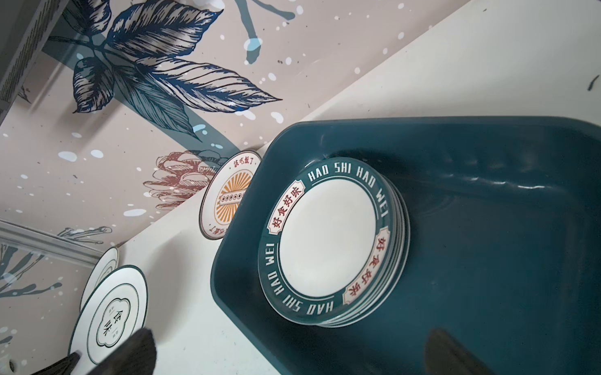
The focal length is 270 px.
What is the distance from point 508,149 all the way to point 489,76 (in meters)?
0.136

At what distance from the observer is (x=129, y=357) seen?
0.257 ft

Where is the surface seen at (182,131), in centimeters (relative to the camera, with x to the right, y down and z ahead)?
(-23.7, -10.6, 54.1)

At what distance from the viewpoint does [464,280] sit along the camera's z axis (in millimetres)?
247

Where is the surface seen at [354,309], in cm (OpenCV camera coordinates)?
(4.8, 10.3, 24.9)

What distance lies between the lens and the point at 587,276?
0.652 ft

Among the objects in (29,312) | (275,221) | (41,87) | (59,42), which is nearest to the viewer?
(275,221)

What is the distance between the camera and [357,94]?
44.7 cm

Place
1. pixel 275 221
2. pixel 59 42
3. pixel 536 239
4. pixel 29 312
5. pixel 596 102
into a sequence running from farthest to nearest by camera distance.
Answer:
pixel 29 312 > pixel 59 42 > pixel 275 221 > pixel 596 102 > pixel 536 239

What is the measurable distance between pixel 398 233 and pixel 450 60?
0.809 ft

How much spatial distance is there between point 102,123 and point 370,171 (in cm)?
51.4

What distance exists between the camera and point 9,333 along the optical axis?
63.9 centimetres

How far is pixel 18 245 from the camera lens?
0.709m

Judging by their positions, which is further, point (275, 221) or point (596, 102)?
point (275, 221)

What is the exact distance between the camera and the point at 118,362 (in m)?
0.075

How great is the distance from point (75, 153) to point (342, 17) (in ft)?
1.919

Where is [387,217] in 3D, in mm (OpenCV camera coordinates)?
(81, 27, 263)

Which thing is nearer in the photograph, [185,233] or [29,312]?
[185,233]

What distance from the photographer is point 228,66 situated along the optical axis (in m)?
0.454

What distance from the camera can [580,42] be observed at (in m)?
0.280

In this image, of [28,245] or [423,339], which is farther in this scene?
[28,245]

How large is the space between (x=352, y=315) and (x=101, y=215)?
0.737m

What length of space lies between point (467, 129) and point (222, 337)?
392 mm
